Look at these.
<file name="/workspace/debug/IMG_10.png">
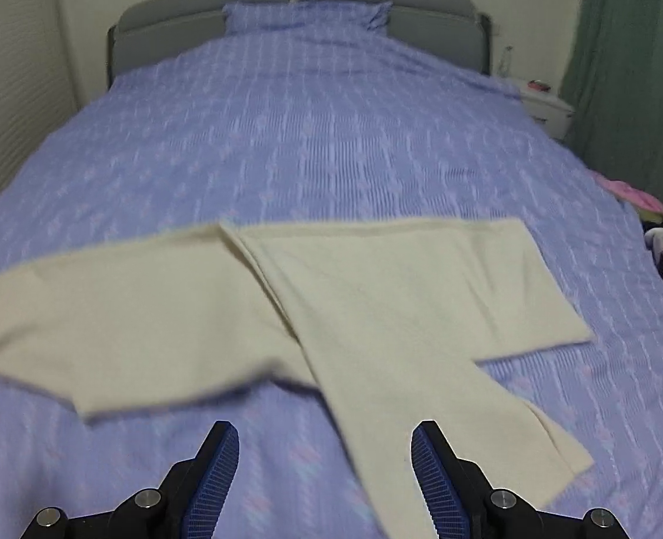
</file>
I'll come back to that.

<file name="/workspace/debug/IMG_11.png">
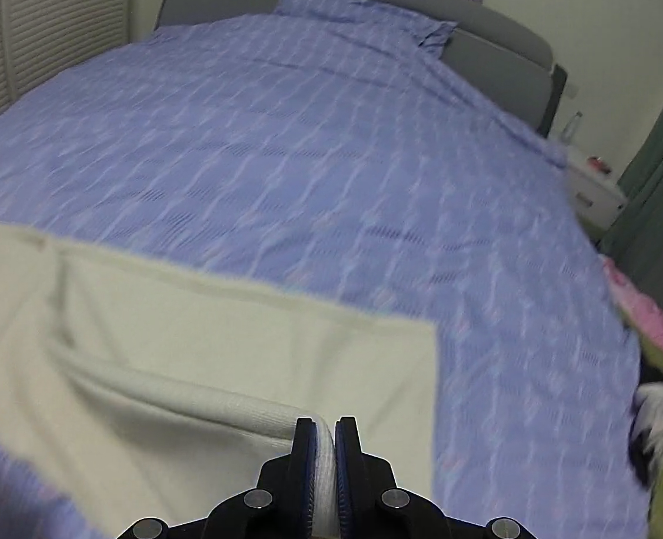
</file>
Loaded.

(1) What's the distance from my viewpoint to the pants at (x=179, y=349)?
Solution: 31.8cm
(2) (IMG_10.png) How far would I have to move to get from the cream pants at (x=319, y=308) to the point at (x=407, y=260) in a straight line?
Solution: 14.0cm
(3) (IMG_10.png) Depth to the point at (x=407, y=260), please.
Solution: 47.1cm
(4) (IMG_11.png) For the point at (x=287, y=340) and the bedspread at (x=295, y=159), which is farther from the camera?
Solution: the bedspread at (x=295, y=159)
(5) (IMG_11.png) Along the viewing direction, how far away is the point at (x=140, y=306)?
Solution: 33.6cm
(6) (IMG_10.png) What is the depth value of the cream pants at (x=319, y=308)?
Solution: 40.8cm
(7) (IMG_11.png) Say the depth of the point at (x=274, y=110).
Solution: 69.6cm
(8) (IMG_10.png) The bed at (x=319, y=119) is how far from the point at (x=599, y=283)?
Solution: 65.6cm
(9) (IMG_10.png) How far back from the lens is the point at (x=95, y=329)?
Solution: 37.7cm
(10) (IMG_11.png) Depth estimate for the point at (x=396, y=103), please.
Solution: 89.5cm
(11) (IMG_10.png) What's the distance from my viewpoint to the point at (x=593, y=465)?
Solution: 29.1cm
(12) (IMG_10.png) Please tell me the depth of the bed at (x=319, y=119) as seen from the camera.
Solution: 78.6cm
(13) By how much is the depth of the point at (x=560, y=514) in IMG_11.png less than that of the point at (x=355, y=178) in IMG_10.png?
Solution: 33.1cm
